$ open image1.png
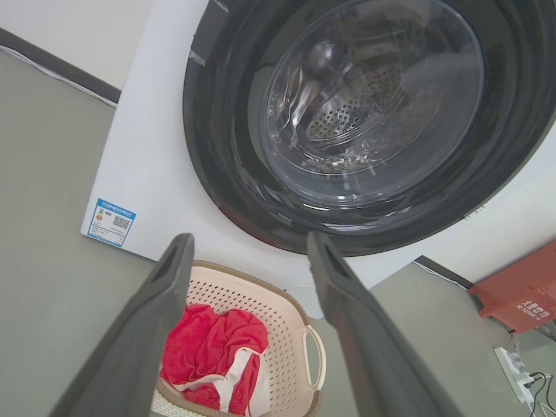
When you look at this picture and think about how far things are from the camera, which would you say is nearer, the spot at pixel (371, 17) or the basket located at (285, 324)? spot at pixel (371, 17)
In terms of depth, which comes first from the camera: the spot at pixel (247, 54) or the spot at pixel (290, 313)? spot at pixel (247, 54)
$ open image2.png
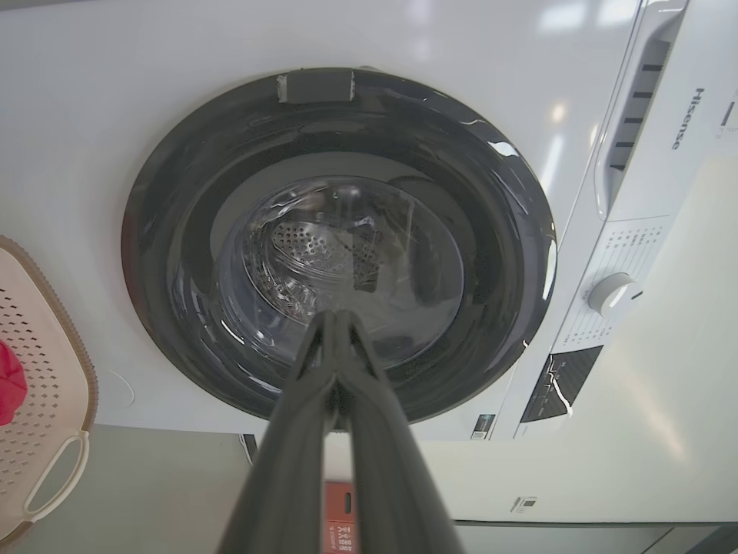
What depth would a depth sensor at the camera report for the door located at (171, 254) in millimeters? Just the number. 442
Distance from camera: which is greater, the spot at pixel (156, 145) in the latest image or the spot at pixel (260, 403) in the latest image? spot at pixel (260, 403) in the latest image
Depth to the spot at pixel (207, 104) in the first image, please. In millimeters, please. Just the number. 396
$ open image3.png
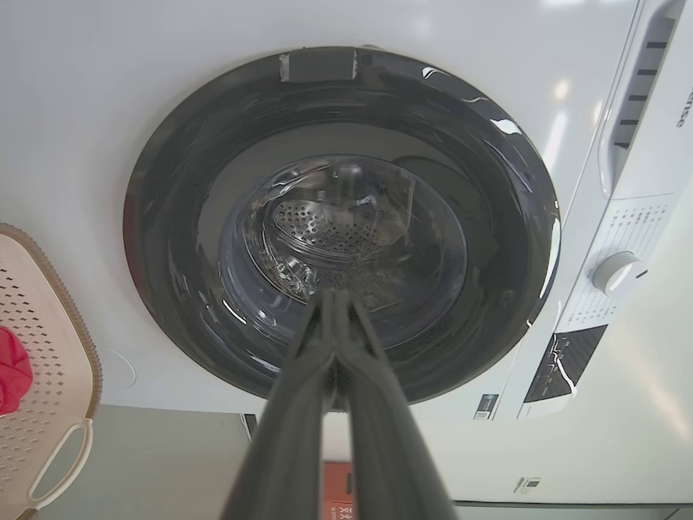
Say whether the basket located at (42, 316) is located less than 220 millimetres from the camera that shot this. no
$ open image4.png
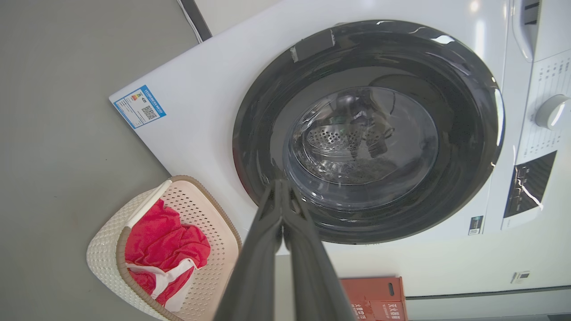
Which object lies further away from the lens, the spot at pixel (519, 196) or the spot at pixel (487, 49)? spot at pixel (519, 196)
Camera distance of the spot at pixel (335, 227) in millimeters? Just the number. 578
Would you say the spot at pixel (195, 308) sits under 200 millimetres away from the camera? no
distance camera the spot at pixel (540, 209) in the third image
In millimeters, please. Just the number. 432
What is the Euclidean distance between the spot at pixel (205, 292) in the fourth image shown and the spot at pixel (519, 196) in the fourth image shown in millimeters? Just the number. 776
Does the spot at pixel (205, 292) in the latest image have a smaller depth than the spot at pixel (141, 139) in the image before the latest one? no
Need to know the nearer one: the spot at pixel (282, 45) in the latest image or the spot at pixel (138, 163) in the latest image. spot at pixel (282, 45) in the latest image
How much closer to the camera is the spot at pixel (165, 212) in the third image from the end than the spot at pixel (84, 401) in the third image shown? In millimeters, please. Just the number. 96
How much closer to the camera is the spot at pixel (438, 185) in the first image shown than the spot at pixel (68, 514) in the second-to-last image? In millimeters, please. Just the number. 164
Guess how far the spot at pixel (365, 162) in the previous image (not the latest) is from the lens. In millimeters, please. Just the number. 445
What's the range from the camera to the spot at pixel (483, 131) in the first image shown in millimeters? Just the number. 431
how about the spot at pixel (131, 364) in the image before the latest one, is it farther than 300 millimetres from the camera yes
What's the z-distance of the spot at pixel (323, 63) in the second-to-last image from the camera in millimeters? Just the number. 356
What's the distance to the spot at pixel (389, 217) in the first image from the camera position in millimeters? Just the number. 530
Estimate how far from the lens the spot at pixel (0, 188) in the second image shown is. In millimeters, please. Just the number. 425
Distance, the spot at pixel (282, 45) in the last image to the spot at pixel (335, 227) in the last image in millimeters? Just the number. 442
